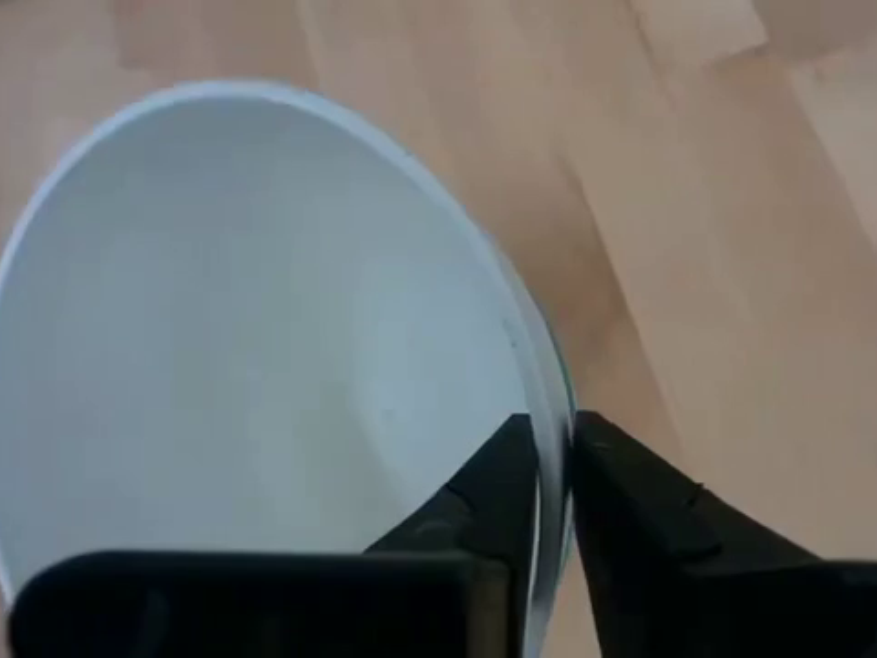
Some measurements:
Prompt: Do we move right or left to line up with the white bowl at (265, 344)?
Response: left

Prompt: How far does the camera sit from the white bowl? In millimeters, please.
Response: 156

